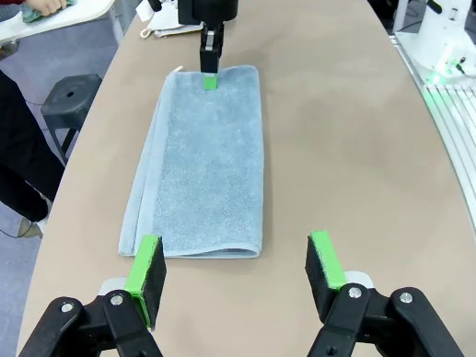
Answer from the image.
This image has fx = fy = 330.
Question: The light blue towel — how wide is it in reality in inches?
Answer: To fit around the light blue towel, the fingers should spread 7.1 inches.

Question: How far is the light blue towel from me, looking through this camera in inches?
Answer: The camera's distance to the light blue towel comes out to 17.1 inches.

